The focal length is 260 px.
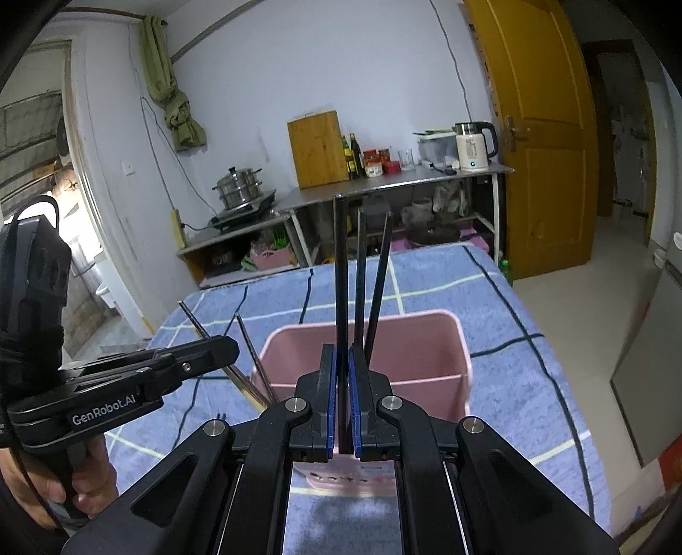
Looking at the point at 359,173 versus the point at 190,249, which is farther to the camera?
the point at 359,173

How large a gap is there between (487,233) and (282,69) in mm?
1538

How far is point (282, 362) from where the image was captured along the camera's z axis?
0.21 metres

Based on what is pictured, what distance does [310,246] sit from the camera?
4.531ft

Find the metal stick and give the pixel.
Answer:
(256,363)

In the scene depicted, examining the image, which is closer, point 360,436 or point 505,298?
point 360,436

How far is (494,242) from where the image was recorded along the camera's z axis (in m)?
1.20

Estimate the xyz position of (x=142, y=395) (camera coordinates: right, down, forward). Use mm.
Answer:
(-79, 44, 77)

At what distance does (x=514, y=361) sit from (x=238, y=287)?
590 millimetres

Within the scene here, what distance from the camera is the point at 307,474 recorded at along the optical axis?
194 mm

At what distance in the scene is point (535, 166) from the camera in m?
1.00

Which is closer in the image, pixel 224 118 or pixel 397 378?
pixel 397 378

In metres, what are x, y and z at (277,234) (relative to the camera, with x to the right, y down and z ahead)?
(-0.316, -0.270, 1.306)

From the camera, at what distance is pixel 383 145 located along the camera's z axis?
1.37 metres

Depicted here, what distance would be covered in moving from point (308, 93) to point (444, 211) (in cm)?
107.3

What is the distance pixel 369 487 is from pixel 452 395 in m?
0.12

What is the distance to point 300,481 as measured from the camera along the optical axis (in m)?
0.21

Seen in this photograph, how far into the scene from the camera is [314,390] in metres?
0.09

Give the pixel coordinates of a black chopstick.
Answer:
(340, 273)

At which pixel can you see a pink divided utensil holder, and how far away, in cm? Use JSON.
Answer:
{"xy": [426, 337], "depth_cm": 19.1}
